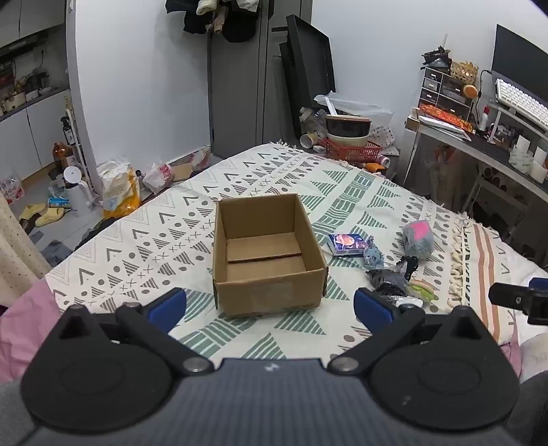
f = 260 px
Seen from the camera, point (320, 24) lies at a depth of 0.946 m.
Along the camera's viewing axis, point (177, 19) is 1.083 m out.
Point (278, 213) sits 0.496 m from the camera.
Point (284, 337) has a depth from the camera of 0.349 m.
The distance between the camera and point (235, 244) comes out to 0.503 m.
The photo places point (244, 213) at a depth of 0.486 m.
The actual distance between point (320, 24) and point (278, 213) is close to 1.099 m.
